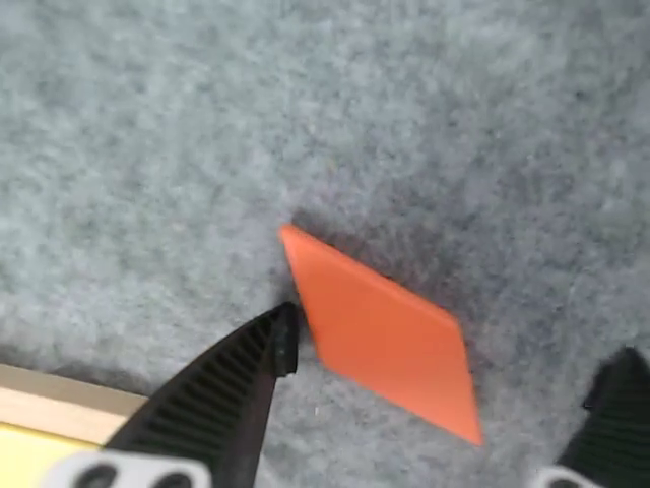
How much distance lies between the point at 377,109 and the point at 586,53, point to point, in m? Leave out the unit.
Answer:
0.045
What's the depth to the point at 611,198, in m? Leave out the unit.
Answer:
0.105
What's the depth of the point at 311,123 in this frame, in m? Leave out the unit.
Answer:
0.100
